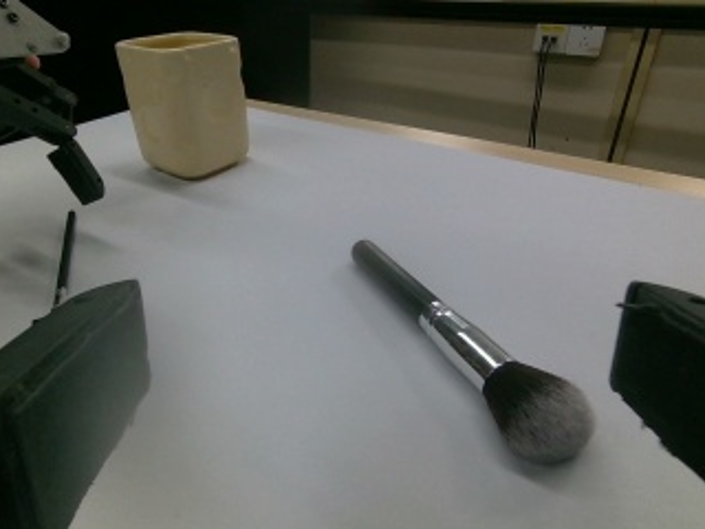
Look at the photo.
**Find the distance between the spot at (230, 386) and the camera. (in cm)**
21.3 cm

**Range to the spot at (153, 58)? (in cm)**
35.4 cm

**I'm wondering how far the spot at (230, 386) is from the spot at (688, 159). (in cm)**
148.0 cm

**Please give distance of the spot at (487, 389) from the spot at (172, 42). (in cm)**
40.2 cm

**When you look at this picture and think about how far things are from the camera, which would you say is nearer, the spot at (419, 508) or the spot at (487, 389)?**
The spot at (419, 508)

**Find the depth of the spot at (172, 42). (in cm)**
42.3 cm

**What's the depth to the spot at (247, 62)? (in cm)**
114.7 cm

